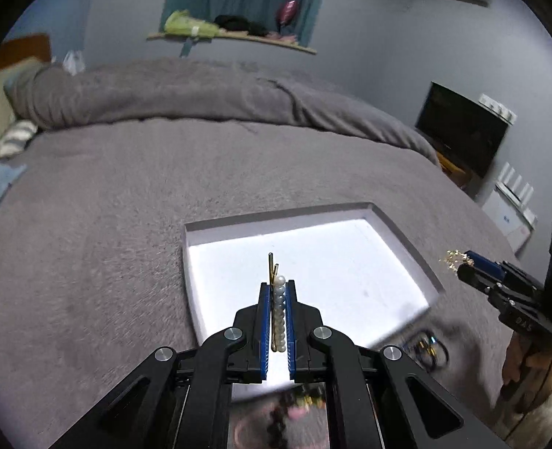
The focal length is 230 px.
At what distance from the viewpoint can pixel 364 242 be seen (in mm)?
326

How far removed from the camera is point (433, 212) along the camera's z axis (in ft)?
1.51

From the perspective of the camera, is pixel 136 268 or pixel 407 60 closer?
pixel 136 268

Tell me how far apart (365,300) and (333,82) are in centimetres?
252.4

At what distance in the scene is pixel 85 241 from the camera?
0.22 metres

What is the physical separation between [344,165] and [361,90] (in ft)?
7.72

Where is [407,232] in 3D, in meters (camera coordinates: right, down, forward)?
(0.243, 0.013, 0.370)

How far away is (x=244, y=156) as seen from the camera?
1.510 feet

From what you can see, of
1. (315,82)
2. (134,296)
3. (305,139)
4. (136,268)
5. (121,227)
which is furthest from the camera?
(315,82)

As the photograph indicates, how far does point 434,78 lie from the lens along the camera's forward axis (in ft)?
4.01

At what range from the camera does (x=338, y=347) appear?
0.225ft

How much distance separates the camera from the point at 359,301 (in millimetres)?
249

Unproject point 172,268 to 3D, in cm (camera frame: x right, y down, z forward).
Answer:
(-11.8, 4.9, 23.6)

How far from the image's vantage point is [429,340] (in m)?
0.21

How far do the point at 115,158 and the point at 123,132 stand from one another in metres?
0.15

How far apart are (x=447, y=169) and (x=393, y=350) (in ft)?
5.13

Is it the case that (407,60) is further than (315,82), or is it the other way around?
(407,60)

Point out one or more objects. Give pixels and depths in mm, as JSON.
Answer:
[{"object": "pearl pin", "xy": [279, 315], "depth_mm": 110}, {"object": "grey blanket", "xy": [113, 212], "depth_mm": 274}, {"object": "white tray", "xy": [213, 230], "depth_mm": 266}]
